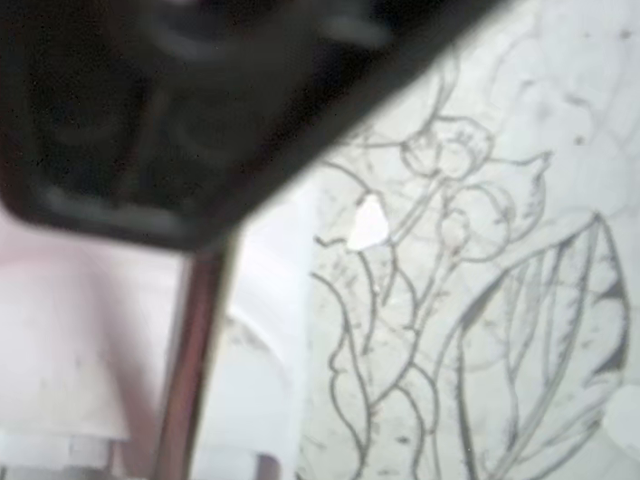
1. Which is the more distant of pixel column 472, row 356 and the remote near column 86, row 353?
Pixel column 472, row 356
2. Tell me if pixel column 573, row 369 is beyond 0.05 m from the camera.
Yes
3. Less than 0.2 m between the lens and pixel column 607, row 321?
Yes
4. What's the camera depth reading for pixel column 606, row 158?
Approx. 0.119 m
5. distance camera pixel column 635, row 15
Approx. 0.118 m
